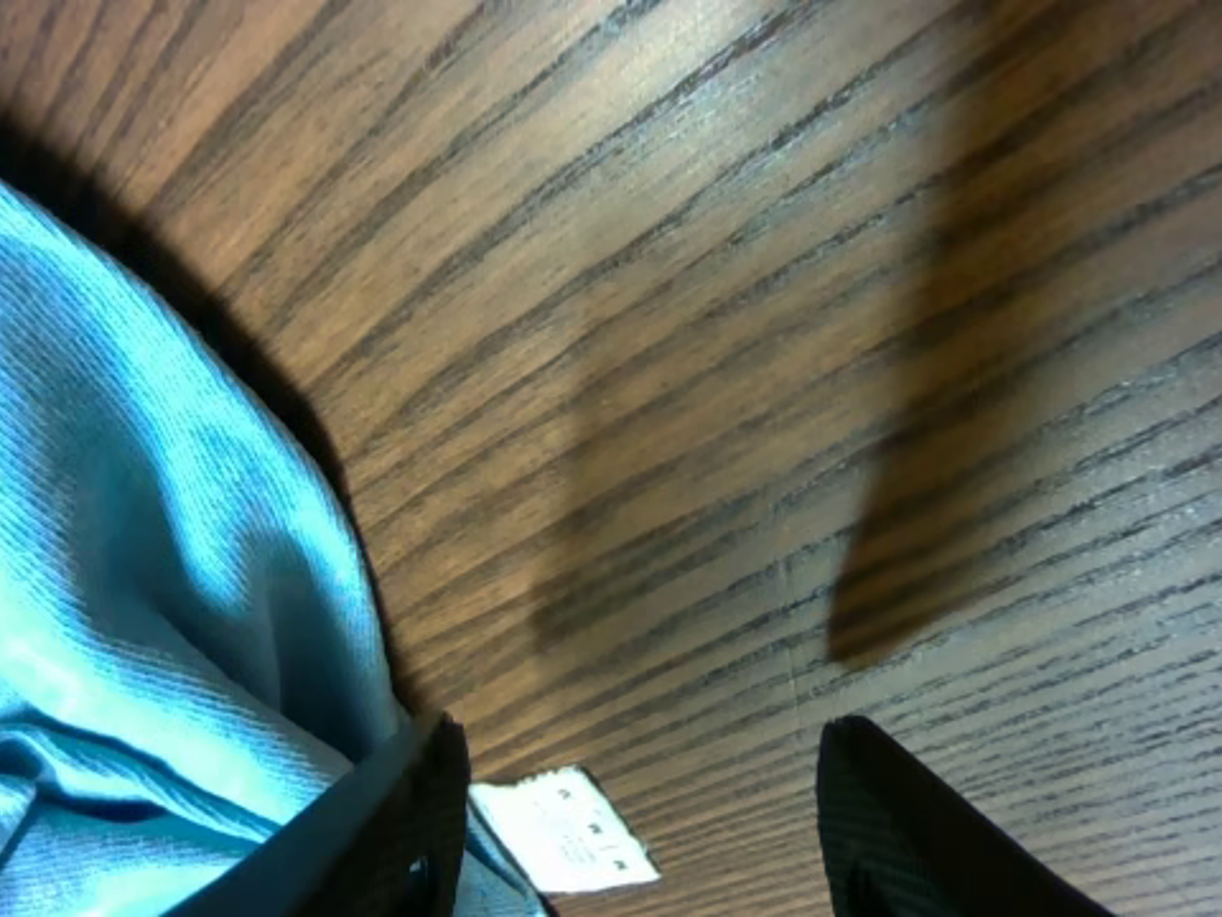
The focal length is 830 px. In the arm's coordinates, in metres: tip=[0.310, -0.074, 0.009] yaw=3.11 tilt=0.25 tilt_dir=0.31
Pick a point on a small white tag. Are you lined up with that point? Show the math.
Small white tag: pixel (553, 818)
Spot straight below the gripper: (671, 652)
Error right in the image ≈ -0.019 m
Error up in the image ≈ -0.041 m
Image right, in the arm's axes = (cos(yaw), sin(yaw)) = (cos(3.11), sin(3.11)) = (-1.000, 0.032)
Image up, in the arm's axes = (-sin(yaw), cos(yaw)) = (-0.032, -1.000)
Move = error right * image right + error up * image up = -0.019 * (-1.000, 0.032) + (-0.041) * (-0.032, -1.000) = (0.020, 0.040) m
New position = tip + move = (0.310, -0.074) + (0.020, 0.040) = (0.330, -0.034) m
Length of the move = sqrt(0.020^2 + 0.040^2) = 0.045 m
Lined up (within 0.02 m)? 0.045 >= 0.02, so no
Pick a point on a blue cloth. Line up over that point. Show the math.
Blue cloth: pixel (105, 632)
Spot straight below the gripper: (671, 652)
Error right in the image ≈ -0.064 m
Error up in the image ≈ 0.010 m
Image right, in the arm's axes = (cos(yaw), sin(yaw)) = (cos(3.11), sin(3.11)) = (-1.000, 0.032)
Image up, in the arm's axes = (-sin(yaw), cos(yaw)) = (-0.032, -1.000)
Move = error right * image right + error up * image up = -0.064 * (-1.000, 0.032) + 0.010 * (-0.032, -1.000) = (0.064, -0.012) m
New position = tip + move = (0.310, -0.074) + (0.064, -0.012) = (0.374, -0.086) m
Length of the move = sqrt(0.064^2 + (-0.012)^2) = 0.065 m
Lined up before the move (within 0.02 m)? 0.065 >= 0.02, so no
